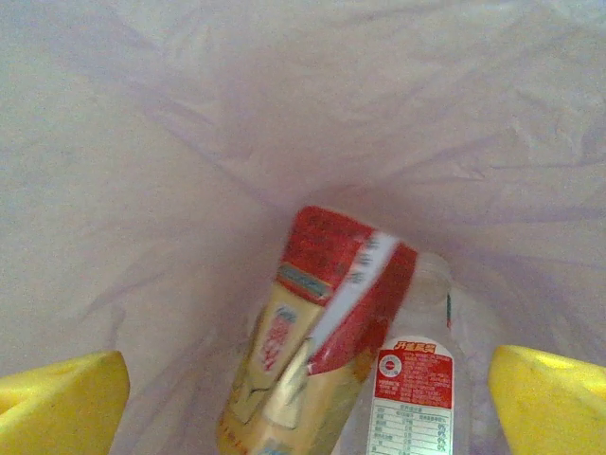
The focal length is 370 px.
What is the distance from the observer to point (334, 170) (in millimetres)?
178

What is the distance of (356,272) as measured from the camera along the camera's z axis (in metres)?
0.18

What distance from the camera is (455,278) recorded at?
26.8 cm

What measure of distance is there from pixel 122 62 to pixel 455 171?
4.76 inches

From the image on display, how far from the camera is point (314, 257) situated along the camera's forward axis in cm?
18.9

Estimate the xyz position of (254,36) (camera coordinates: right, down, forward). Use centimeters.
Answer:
(-1.3, -4.9, 9.3)

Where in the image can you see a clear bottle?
(412, 379)

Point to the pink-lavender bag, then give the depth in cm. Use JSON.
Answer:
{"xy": [284, 114], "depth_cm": 13.0}

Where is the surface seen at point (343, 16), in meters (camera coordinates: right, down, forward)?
(0.010, -0.054, 0.093)

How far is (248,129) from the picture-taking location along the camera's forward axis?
0.436 feet

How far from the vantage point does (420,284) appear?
25.8 centimetres

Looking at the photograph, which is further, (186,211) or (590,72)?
(186,211)

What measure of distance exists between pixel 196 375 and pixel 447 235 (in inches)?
6.62

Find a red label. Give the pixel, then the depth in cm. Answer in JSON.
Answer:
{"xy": [312, 360], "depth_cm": 18.4}

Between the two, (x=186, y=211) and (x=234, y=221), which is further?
(x=234, y=221)

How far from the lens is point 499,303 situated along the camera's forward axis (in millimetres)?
242

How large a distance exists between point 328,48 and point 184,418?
206 mm

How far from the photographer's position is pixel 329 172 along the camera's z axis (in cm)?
18.1

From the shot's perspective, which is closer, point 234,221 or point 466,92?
point 466,92

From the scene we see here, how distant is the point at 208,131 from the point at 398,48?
0.07 m
